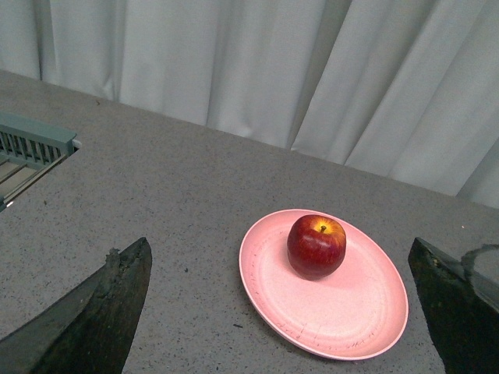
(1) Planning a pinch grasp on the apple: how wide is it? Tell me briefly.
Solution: Just about 7 centimetres.
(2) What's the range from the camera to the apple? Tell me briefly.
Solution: 38 centimetres from the camera.
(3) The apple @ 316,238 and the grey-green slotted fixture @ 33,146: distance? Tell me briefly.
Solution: Estimated: 54 centimetres.
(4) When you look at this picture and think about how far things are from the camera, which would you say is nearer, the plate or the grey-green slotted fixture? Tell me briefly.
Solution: Going with the plate.
